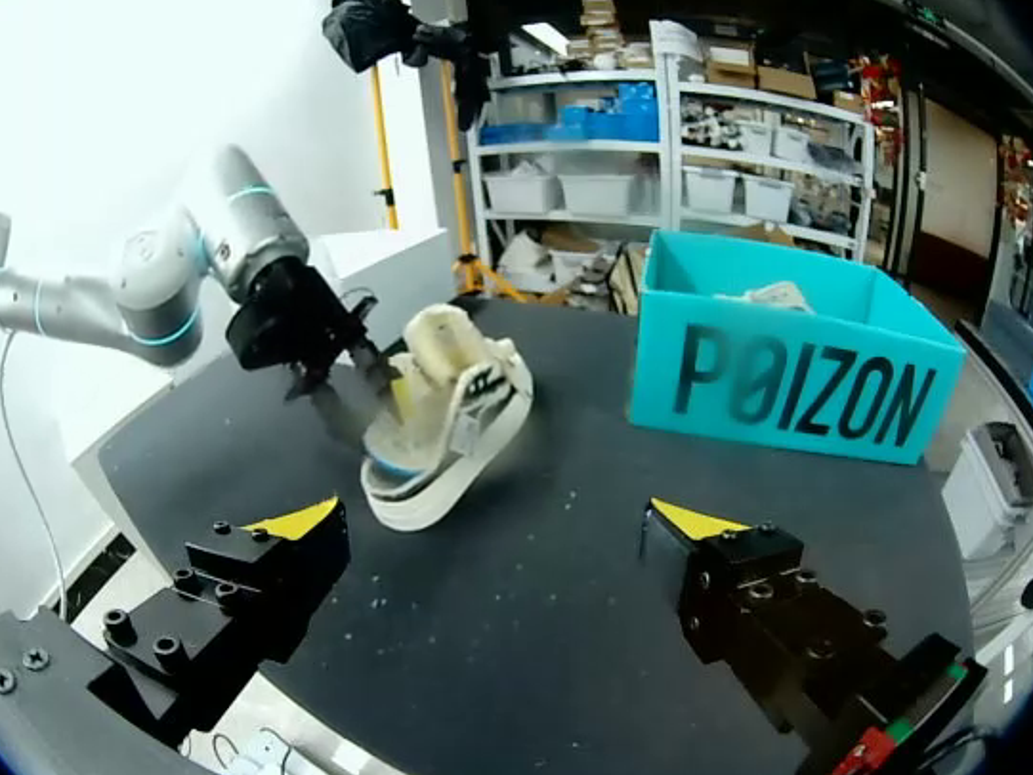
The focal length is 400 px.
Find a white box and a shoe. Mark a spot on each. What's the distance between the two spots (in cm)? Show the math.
White box: at (510, 191), depth ≈ 228.2 cm
Shoe: at (468, 386), depth ≈ 36.3 cm
Difference in the image plane ≈ 108.2 cm
Depth difference = 228.2 − 36.3 = 191.9 cm
Total distance = √(difference in the image plane² + depth difference²) = √(108.2² + 191.9²) = 220.3 cm
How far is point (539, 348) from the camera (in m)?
0.594
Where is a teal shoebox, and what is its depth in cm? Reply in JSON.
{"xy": [778, 396], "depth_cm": 33.0}
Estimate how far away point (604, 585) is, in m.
0.267
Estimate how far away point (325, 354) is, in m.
0.327
